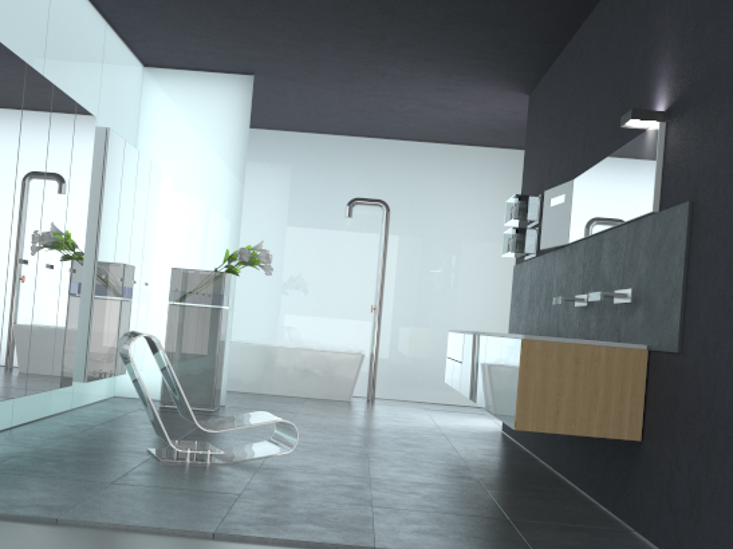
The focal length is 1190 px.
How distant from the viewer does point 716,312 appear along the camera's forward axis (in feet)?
18.8

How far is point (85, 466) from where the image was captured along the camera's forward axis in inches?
297

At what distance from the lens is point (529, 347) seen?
6.94 meters

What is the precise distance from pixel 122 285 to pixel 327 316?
6.17 metres

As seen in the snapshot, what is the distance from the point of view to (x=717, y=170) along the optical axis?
5.92 meters

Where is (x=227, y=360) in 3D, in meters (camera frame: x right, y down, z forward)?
(-1.57, 0.98, 13.35)

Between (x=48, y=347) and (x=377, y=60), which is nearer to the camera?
(x=48, y=347)

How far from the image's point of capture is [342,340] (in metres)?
17.2

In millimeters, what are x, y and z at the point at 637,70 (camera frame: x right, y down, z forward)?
(1789, -1352, 7963)

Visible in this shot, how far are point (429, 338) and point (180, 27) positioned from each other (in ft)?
23.4

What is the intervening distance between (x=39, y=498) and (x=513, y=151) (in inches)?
478

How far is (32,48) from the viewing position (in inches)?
359

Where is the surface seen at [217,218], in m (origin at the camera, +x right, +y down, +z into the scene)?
(-1.69, -0.63, 13.41)

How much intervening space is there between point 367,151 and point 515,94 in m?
4.18

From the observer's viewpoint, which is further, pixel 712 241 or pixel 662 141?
pixel 662 141

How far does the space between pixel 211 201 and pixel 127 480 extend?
6.62m

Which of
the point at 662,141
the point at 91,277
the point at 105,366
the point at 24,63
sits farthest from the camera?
the point at 105,366

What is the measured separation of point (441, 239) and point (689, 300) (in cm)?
1109

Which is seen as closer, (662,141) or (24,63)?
(662,141)

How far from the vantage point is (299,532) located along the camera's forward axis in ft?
19.4

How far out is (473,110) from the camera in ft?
48.1

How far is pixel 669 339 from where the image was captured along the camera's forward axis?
6468mm

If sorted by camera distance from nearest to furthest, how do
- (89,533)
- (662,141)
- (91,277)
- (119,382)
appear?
1. (89,533)
2. (662,141)
3. (91,277)
4. (119,382)
